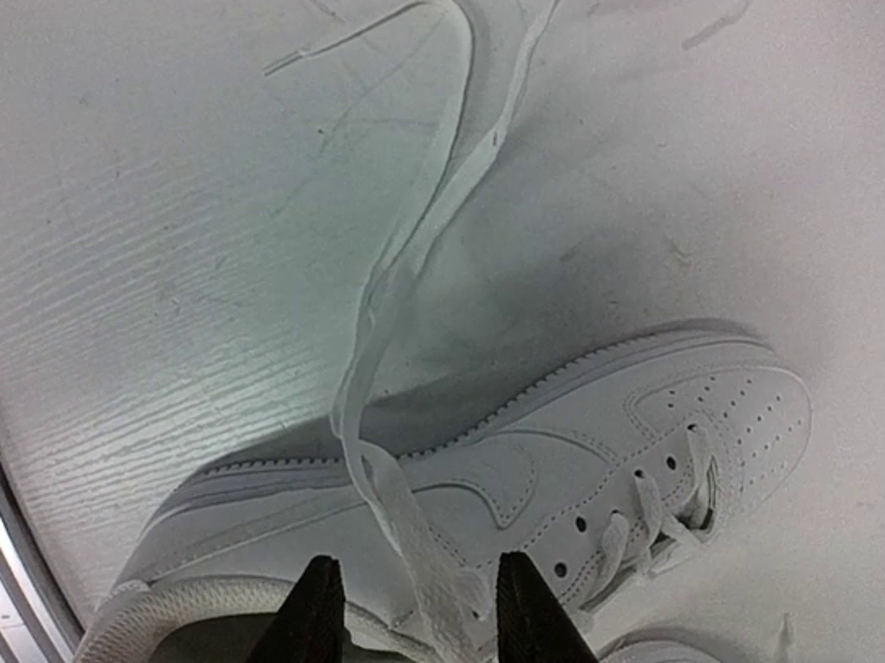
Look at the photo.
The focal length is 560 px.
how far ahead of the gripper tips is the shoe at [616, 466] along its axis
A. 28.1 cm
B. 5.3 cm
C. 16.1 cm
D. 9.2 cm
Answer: B.
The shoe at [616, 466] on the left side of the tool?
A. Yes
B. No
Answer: B.
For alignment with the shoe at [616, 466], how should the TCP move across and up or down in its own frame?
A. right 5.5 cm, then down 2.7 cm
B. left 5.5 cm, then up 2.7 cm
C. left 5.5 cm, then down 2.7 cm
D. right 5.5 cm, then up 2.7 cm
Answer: A.
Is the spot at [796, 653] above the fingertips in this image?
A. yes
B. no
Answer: B.
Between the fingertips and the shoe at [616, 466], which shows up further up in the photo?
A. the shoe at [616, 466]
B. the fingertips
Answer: A.
